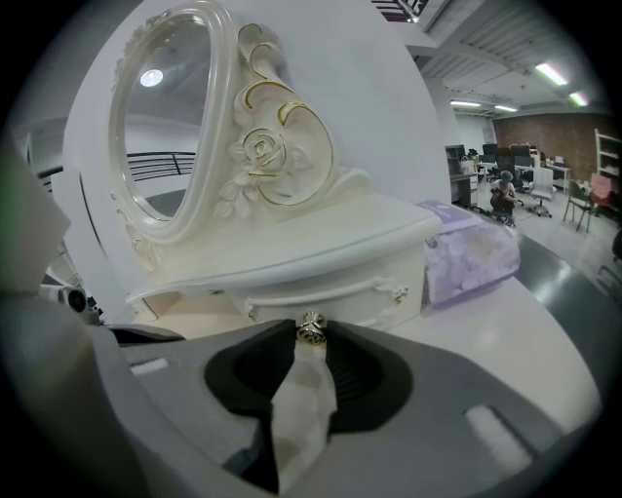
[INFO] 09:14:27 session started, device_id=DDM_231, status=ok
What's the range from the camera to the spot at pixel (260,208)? 21.4 centimetres
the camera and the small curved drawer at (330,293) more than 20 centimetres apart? no
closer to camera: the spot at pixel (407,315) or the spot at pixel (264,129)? the spot at pixel (407,315)
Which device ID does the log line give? The log line gives the device ID as DDM_231.
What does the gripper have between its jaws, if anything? A small, ornate gold-coloured piece.
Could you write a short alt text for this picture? A robot gripper in front of a white vanity with an oval mirror, with an office in the background.
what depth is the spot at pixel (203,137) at 15.8 centimetres
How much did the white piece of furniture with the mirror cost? I can't tell from the photo what it cost.
